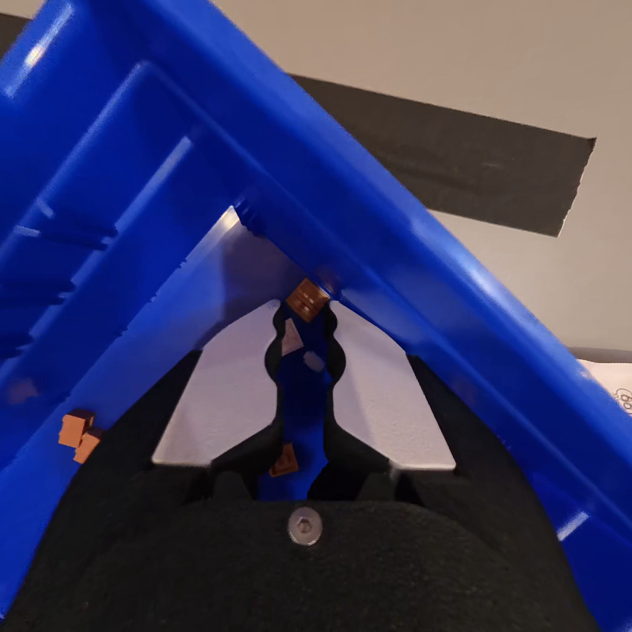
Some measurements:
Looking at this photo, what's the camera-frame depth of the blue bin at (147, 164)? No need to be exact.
3 inches
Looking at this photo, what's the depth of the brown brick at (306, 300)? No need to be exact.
5 inches
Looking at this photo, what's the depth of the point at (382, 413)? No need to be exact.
3 inches
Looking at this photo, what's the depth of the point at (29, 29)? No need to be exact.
2 inches
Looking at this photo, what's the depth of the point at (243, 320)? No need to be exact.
4 inches
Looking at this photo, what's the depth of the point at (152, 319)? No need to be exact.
6 inches
